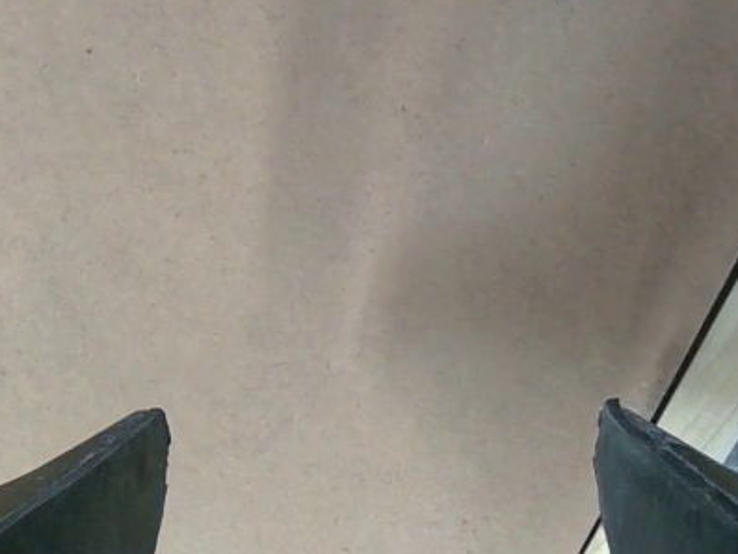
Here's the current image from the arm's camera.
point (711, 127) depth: 0.15 m
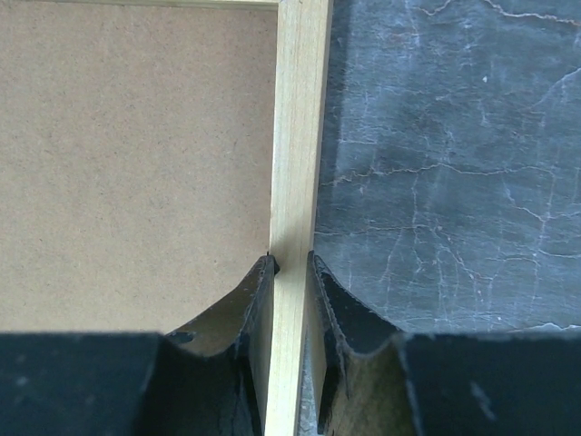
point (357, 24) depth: 0.13 m
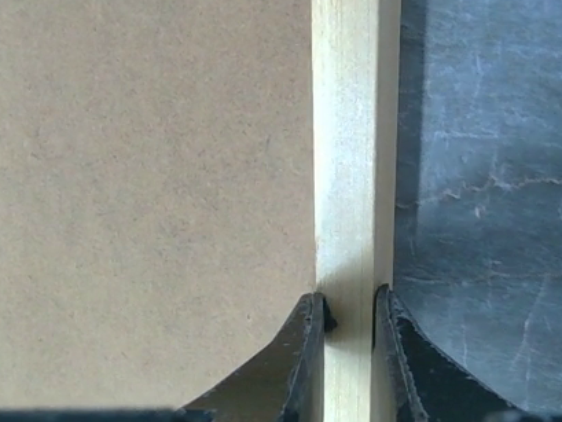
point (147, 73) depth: 0.17 m
